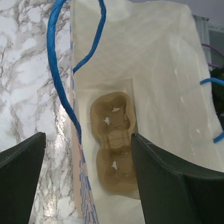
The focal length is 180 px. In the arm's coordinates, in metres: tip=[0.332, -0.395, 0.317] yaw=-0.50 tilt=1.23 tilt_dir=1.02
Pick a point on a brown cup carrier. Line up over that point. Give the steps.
Brown cup carrier: pixel (114, 140)
Going straight down, the gripper lands at: (77, 165)
Offset right in the picture ~ 0.075 m
Offset up in the picture ~ 0.050 m
Picture right, in the arm's axes = (cos(yaw), sin(yaw)) = (cos(-0.50), sin(-0.50)) = (0.878, -0.479)
Picture up, in the arm's axes = (-sin(yaw), cos(yaw)) = (0.479, 0.878)
Move = offset right * picture right + offset up * picture up = 0.075 * (0.878, -0.479) + 0.050 * (0.479, 0.878) = (0.090, 0.008) m
Goal = tip + move = (0.332, -0.395) + (0.090, 0.008) = (0.422, -0.387) m
Length of the move = sqrt(0.090**2 + 0.008**2) = 0.090 m
Lined up to begin with (within 0.02 m)? 0.090 >= 0.02, so no
